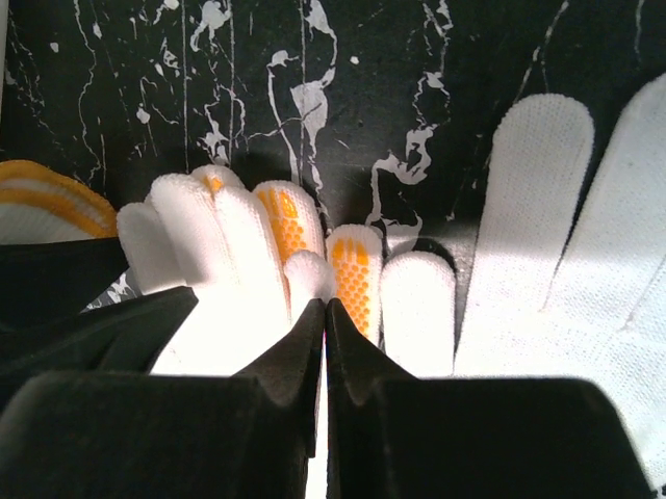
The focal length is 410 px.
**what depth is the spot at (271, 45) at**
14.7 cm

**Camera-to-spot at (580, 116) range?**
12.3 cm

**What distance separates the spot at (327, 201) from the spot at (193, 329)?**
10.2 cm

**how far away is the spot at (327, 201) from the camera in this shot**
16.9 cm

**The spot at (511, 149) — depth?**
13.3 cm

**farther from camera: the spot at (616, 62) than the spot at (193, 329)?**
no

**Work out how far the spot at (163, 45) is from the camera's viewpoint.**
16.0 cm

**Could you tell me how far apart the spot at (163, 45) and the spot at (580, 116) really are?**
15.3 cm

